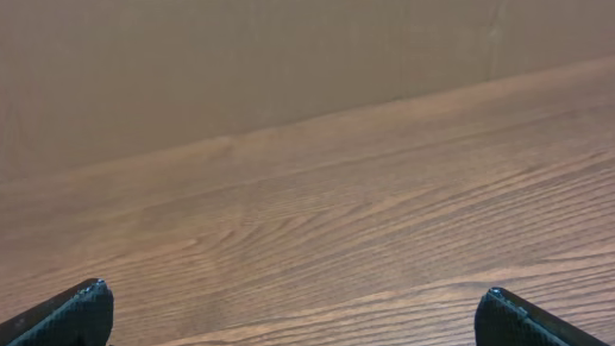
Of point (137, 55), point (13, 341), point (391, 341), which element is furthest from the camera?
point (137, 55)

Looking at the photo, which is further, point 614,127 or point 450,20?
point 450,20

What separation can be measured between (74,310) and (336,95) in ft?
1.83

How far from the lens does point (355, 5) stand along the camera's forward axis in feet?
1.79

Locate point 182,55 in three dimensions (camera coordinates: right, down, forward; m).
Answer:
(-0.179, -0.168, 0.543)

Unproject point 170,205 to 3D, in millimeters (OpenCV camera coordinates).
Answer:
(-167, 39, 466)

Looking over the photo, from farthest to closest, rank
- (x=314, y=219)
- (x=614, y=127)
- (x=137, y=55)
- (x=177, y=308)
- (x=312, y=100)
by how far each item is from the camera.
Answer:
(x=312, y=100), (x=137, y=55), (x=614, y=127), (x=314, y=219), (x=177, y=308)

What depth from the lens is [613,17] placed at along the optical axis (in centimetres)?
61.4

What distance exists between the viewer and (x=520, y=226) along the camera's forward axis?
0.34 meters

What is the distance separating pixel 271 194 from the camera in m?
0.45

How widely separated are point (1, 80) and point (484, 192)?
63.8cm

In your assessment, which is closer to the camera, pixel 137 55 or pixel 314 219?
pixel 314 219

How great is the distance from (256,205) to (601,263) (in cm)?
31.5

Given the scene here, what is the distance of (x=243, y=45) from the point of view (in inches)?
21.61

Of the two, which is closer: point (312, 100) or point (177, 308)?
point (177, 308)

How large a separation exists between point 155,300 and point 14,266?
198mm

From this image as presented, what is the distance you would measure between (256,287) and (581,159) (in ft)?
1.18

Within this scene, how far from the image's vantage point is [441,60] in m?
0.60

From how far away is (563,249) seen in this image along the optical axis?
0.31 meters

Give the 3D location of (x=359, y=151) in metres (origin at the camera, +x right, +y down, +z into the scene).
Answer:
(0.067, -0.028, 0.504)

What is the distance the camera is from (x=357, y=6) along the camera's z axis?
547mm

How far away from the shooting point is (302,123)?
61.0cm

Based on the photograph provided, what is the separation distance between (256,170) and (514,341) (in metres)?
0.44
